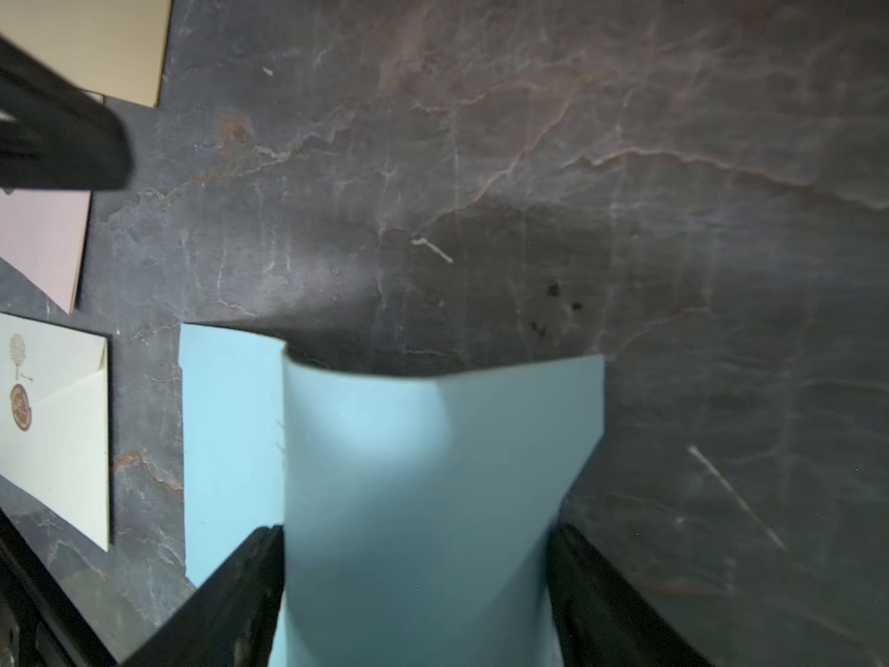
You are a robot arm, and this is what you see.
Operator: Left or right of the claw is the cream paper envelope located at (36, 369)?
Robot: left
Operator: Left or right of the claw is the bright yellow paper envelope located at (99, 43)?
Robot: left
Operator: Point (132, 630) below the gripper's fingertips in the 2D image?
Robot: yes
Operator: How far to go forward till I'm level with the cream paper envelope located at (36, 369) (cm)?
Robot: 13.5 centimetres
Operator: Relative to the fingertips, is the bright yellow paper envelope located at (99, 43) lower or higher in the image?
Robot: higher
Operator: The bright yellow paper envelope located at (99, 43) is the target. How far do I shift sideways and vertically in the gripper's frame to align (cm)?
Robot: 16.0 centimetres to the left / 12.5 centimetres up
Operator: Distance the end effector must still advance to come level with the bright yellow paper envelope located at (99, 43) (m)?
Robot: 0.161 metres
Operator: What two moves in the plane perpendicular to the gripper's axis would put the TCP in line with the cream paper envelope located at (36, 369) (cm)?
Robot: 24.2 centimetres to the left / 3.6 centimetres down
